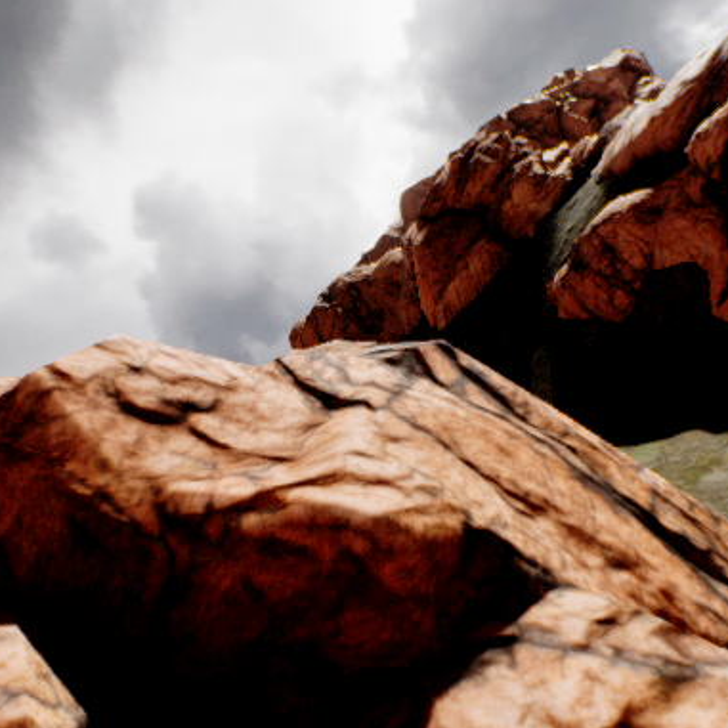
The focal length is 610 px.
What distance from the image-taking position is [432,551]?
6.28 m

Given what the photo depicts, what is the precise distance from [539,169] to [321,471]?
115 ft

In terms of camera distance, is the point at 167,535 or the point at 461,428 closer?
the point at 167,535

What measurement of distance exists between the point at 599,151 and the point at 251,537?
1386 inches

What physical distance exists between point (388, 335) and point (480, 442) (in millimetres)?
49410

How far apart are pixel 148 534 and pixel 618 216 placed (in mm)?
24172

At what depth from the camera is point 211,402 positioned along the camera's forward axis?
8.55 m

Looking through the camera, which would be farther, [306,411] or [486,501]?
[306,411]

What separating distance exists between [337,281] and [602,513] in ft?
186

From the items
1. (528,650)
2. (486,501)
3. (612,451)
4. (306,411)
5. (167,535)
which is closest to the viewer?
(528,650)

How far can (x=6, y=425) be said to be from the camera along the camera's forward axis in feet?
22.5

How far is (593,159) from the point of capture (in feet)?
117

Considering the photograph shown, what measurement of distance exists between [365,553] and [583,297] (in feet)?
76.5

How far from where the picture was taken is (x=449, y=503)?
277 inches

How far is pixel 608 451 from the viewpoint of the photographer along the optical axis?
508 inches

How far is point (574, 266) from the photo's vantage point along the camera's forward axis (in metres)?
27.7

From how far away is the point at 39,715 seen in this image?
4487 mm

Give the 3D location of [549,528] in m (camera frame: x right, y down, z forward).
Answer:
(2.58, 2.35, 8.50)

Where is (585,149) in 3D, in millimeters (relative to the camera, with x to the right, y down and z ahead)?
(12408, -11762, 37278)

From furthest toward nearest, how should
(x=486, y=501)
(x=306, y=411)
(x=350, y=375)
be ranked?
(x=350, y=375) → (x=306, y=411) → (x=486, y=501)

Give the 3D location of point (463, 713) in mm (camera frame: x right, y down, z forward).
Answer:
(889, 3163, 5210)

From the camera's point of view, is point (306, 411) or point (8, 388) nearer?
point (8, 388)

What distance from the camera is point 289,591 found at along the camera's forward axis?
5986 millimetres
